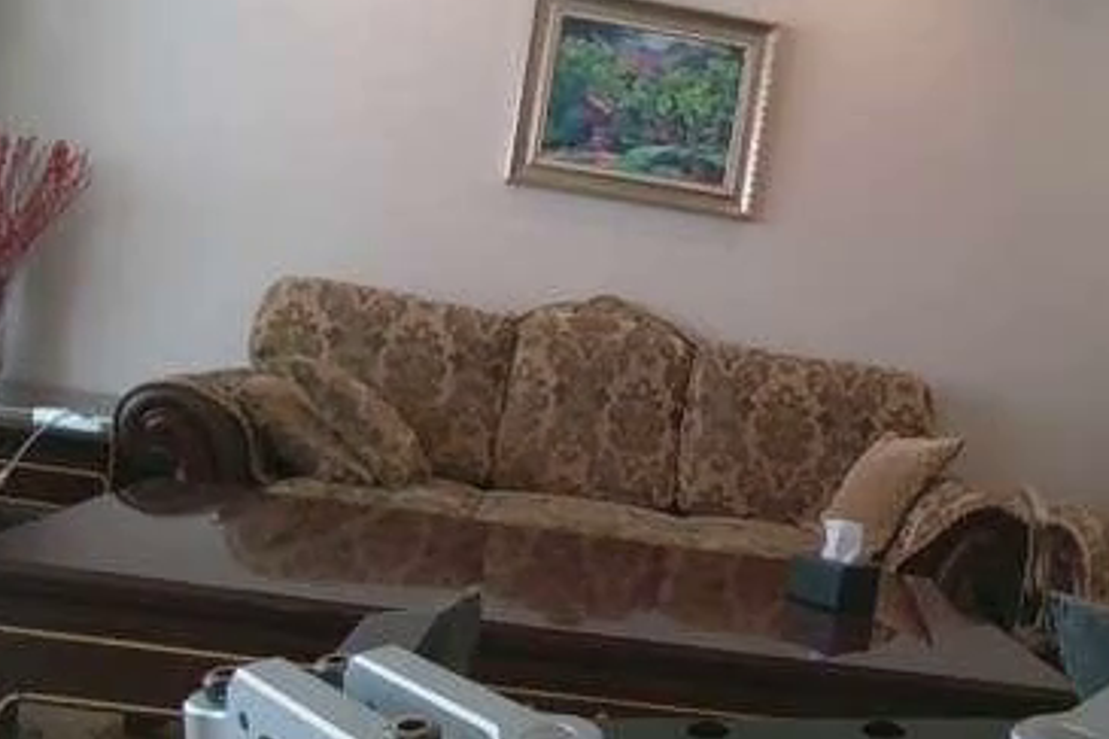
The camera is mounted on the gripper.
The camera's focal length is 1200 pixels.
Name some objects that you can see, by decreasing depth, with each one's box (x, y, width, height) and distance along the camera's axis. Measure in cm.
1. patterned sofa: [115, 277, 918, 346]; 351.9 cm
2. beige throw pillow: [823, 435, 140, 128]; 326.0 cm
3. beige throw pillow: [270, 356, 161, 131]; 300.9 cm
4. beige throw pillow: [234, 371, 140, 116]; 293.7 cm
5. tissue box: [787, 557, 94, 57]; 213.0 cm

